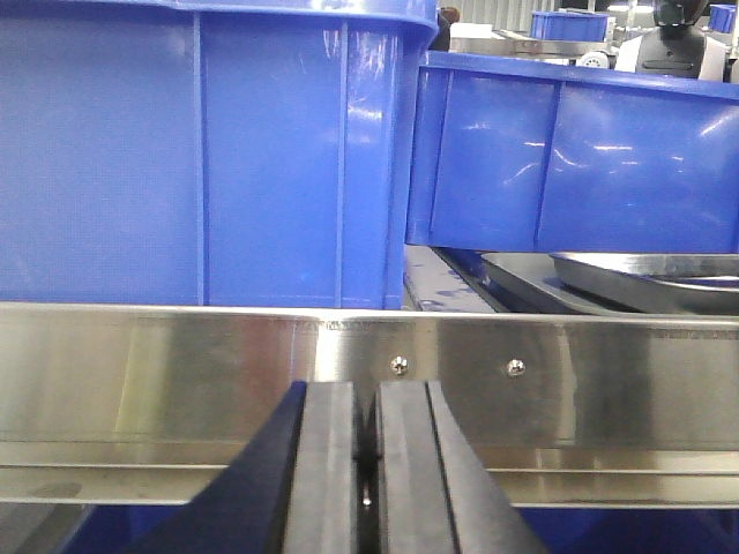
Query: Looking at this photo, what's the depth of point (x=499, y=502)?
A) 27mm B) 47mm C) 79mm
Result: C
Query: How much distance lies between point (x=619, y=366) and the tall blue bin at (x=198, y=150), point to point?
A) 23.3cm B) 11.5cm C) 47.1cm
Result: A
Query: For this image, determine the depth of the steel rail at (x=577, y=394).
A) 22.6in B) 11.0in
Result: B
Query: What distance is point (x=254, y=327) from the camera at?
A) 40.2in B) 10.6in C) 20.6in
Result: B
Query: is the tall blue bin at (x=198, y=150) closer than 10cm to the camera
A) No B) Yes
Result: A
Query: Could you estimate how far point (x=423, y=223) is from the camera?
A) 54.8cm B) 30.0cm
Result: A
